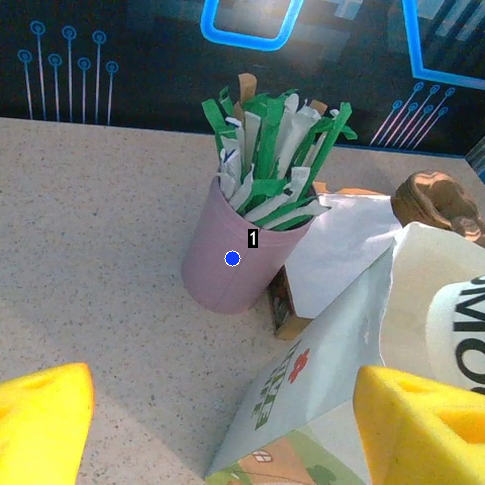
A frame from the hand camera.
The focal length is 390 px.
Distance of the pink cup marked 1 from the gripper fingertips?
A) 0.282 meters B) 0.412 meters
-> A
